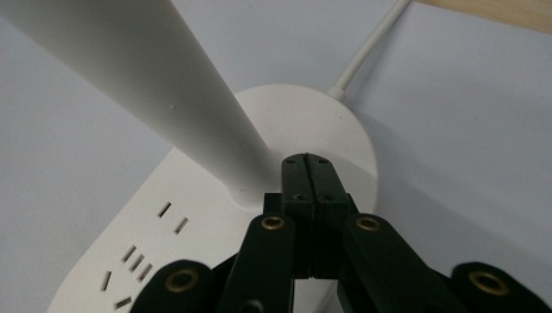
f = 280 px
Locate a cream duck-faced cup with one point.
There isn't a cream duck-faced cup in this view.
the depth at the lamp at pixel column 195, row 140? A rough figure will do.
7 cm
